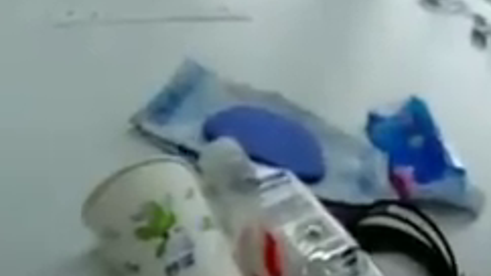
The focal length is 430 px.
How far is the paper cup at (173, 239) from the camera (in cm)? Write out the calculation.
True size ≈ 6.2 cm
Edge pixels: (113, 269), (215, 219)
Size in the image = √((215 − 113)² + (269 − 219)²) = 114 px
Distance from the camera = focal length × true size / size in the image = 430 × 6.2 / 114 = 23.4 cm
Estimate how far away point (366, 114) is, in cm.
47.1
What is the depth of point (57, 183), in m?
0.301
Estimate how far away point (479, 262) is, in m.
0.331
